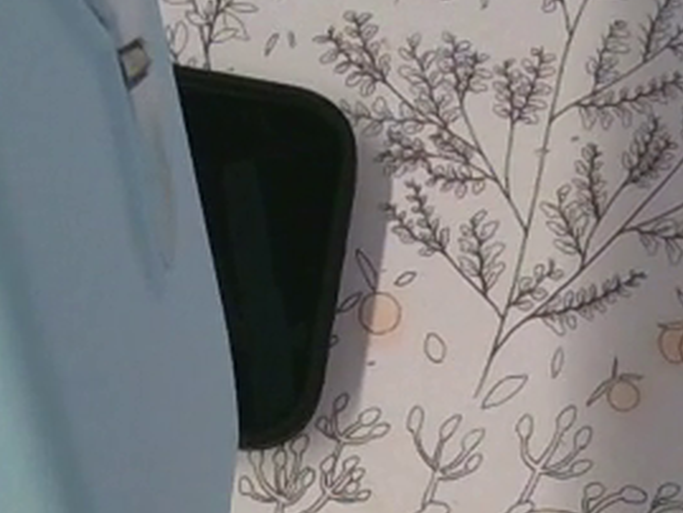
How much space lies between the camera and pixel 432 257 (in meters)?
0.237

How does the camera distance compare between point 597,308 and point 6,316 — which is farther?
point 597,308

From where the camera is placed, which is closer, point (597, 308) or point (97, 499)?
point (97, 499)

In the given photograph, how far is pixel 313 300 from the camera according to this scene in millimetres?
225

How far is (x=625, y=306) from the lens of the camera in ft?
0.765

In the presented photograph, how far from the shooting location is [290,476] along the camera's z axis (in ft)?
0.734

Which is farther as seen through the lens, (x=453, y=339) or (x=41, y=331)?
(x=453, y=339)

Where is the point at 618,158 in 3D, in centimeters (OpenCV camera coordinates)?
(6.2, -2.2, 24.2)

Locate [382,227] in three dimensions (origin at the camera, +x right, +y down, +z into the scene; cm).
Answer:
(0.9, -0.6, 23.9)

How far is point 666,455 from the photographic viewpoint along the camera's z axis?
8.80 inches

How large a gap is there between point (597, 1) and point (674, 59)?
2.2 centimetres

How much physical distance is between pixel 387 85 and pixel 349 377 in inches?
2.60

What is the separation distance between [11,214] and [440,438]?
18.2cm

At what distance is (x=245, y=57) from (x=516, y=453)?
0.105 m

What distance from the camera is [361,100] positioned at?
0.247 metres

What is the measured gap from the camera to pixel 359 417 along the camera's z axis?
0.745 ft

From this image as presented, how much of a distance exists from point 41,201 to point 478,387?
18.0 centimetres

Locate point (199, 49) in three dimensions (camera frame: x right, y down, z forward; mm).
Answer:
(-30, -44, 251)

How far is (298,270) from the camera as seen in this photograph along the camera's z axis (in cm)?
22.7

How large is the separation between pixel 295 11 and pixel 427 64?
0.103 ft

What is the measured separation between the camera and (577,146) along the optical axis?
0.799 ft
